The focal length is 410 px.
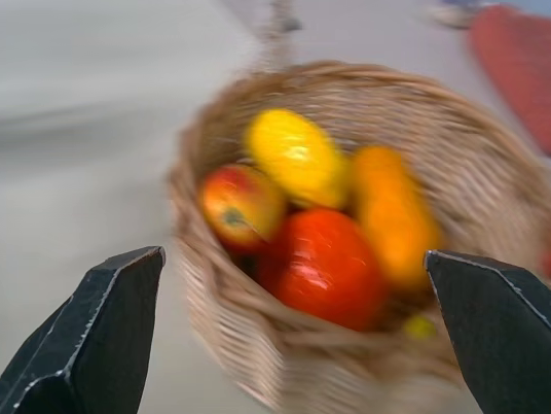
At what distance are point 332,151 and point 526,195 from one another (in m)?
0.11

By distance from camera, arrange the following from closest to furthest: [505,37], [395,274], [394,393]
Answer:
1. [394,393]
2. [395,274]
3. [505,37]

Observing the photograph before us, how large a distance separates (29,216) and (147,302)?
0.23 metres

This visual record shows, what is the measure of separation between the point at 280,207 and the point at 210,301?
6.6 centimetres

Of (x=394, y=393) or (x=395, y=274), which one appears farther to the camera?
(x=395, y=274)

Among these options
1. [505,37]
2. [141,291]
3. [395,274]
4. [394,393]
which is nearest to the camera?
[141,291]

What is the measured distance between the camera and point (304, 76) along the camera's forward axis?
9.86 inches

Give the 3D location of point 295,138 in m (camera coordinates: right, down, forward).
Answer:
(0.011, -0.038, 0.229)

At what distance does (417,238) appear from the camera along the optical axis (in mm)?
231

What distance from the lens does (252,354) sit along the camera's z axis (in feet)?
0.57

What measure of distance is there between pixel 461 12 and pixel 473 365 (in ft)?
1.96

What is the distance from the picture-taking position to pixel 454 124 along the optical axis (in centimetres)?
25.8

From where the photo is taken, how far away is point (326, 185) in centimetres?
22.2

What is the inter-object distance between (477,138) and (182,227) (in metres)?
0.19

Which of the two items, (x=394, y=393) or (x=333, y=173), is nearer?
(x=394, y=393)

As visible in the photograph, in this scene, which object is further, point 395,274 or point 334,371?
point 395,274

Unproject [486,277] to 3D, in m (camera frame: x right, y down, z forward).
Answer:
(0.042, 0.014, 0.080)

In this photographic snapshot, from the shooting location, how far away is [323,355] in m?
0.14

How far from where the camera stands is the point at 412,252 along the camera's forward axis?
227 mm

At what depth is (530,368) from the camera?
68 millimetres

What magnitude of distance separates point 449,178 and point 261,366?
0.18m

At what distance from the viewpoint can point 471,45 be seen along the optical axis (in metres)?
0.53

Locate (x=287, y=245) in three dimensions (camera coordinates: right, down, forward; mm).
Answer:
(6, 19, 204)
